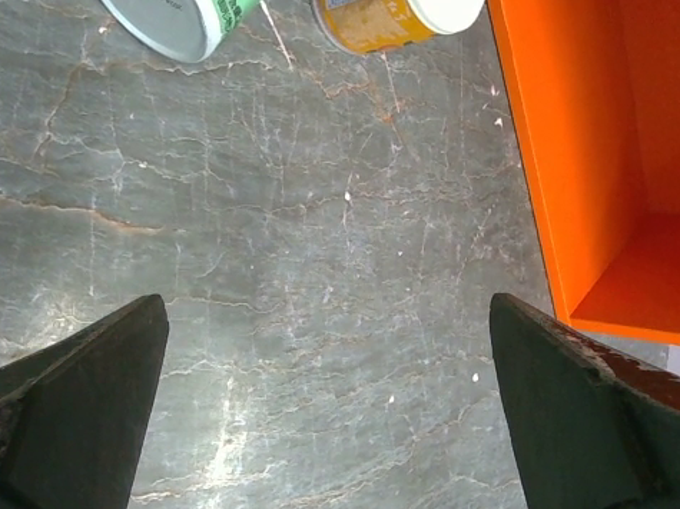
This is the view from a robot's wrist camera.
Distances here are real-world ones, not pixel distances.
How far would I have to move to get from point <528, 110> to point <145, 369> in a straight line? approximately 15.9 in
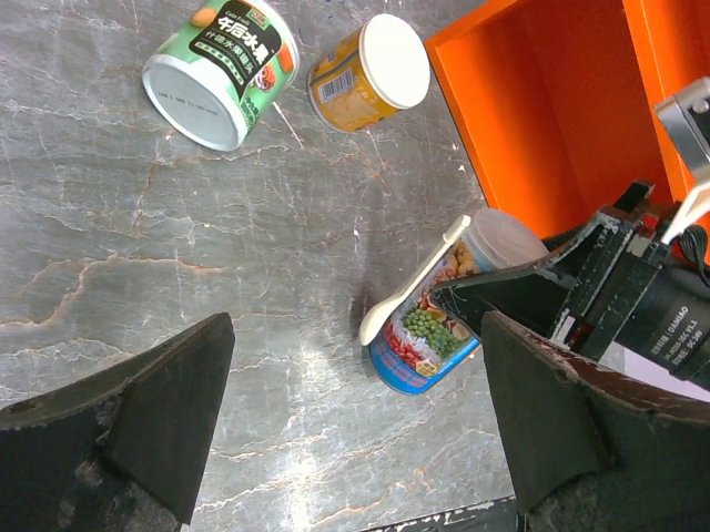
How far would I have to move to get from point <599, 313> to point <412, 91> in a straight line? approximately 7.9 in
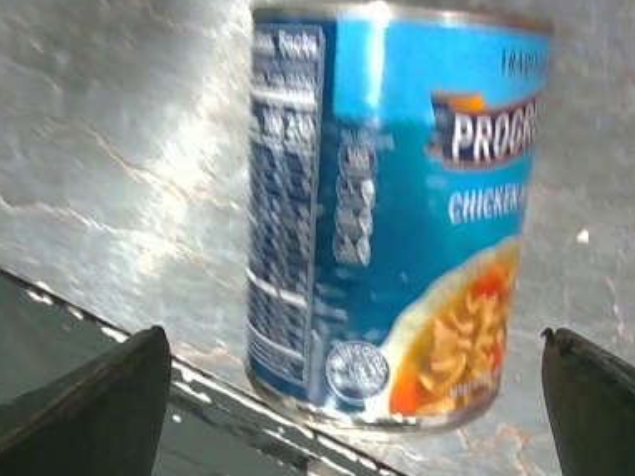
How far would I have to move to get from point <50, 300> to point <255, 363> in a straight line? approximately 4.7 in
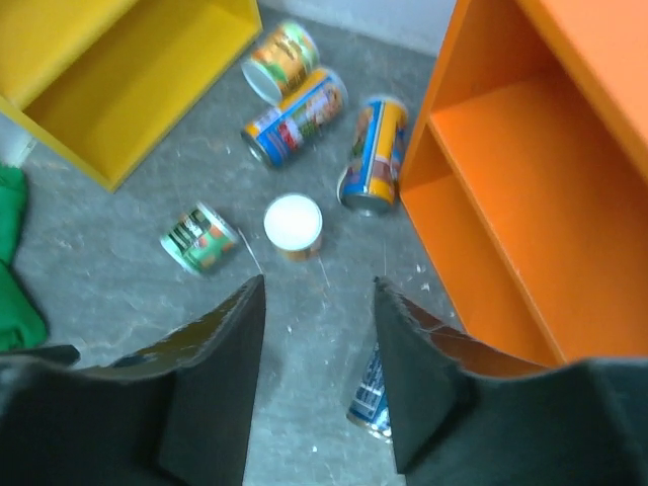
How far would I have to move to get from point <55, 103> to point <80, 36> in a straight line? approximately 9.4 in
